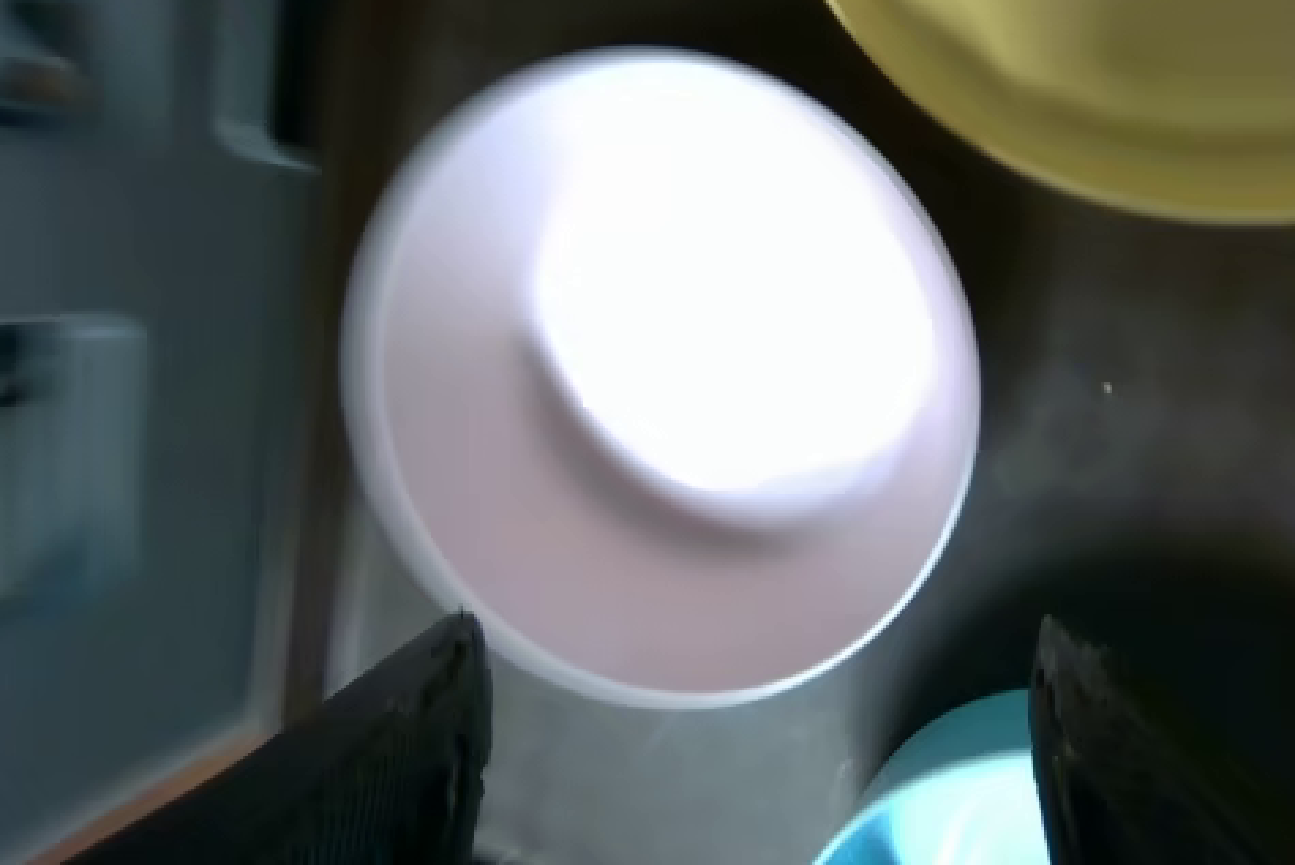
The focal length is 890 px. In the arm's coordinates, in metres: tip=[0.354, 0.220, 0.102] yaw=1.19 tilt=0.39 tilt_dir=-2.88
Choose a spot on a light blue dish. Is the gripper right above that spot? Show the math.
Light blue dish: pixel (950, 814)
Where the gripper would land: (863, 473)
Gap right in the image ≈ 0.022 m
Gap up in the image ≈ -0.084 m
Image right, in the arm's axes = (cos(yaw), sin(yaw)) = (cos(1.19), sin(1.19)) = (0.372, 0.928)
Image up, in the arm's axes = (-sin(yaw), cos(yaw)) = (-0.928, 0.372)
Move = gap right × image right + gap up × image up = 0.022 × (0.372, 0.928) + (-0.084) × (-0.928, 0.372) = (0.086, -0.011) m
New position = tip + move = (0.354, 0.220) + (0.086, -0.011) = (0.440, 0.209) m
Length of the move = √(0.086² + (-0.011)²) = 0.087 m
Lined up (within 0.02 m)? 0.087 ≥ 0.02, so no
